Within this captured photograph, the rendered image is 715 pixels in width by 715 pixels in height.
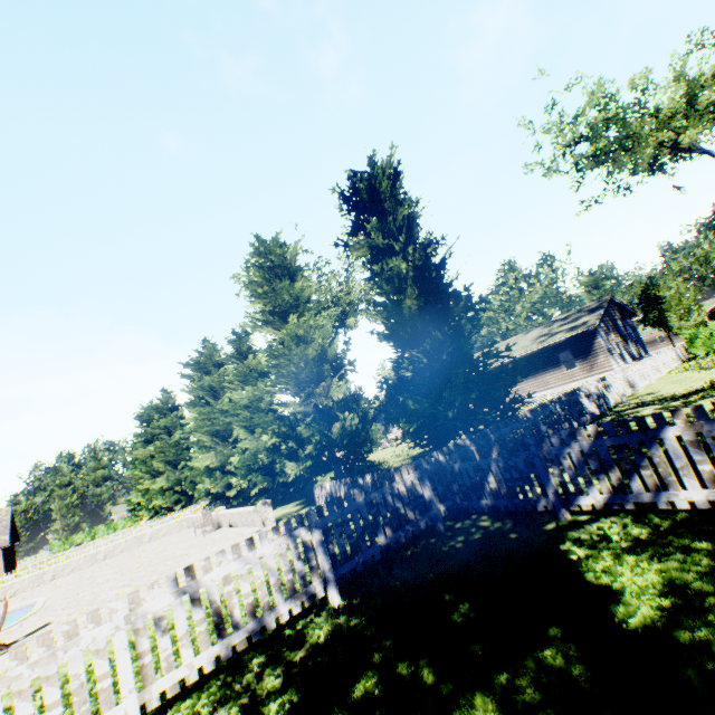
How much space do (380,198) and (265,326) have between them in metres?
8.19

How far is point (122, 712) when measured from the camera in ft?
12.5

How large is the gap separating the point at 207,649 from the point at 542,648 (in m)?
3.87

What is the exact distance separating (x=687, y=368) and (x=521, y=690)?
23.6 meters

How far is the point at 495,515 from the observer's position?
709 cm

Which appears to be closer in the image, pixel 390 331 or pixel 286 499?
pixel 390 331

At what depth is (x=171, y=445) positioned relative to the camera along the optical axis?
31281 millimetres

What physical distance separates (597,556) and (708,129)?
24191 millimetres

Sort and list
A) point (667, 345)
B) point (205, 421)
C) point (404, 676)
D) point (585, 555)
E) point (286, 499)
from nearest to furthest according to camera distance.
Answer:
point (404, 676) → point (585, 555) → point (286, 499) → point (205, 421) → point (667, 345)

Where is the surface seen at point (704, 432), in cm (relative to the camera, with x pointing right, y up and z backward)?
(418, -91, -431)

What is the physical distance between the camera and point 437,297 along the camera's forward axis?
11633mm

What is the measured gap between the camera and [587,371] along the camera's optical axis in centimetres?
2656

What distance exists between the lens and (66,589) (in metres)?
16.0

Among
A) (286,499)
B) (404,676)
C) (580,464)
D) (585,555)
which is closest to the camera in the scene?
(404,676)

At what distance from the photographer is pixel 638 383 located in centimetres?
1745

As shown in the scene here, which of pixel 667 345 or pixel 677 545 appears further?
pixel 667 345

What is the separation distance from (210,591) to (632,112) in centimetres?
2840

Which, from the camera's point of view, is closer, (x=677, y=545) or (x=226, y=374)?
(x=677, y=545)

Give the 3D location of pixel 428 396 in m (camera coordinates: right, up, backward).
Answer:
(2.24, -1.22, -11.30)

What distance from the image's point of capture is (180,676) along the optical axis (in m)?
4.18

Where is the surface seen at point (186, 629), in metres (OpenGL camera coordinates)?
(-2.11, -3.34, -4.39)

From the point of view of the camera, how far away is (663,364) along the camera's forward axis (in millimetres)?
21703

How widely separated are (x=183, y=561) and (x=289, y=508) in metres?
5.69
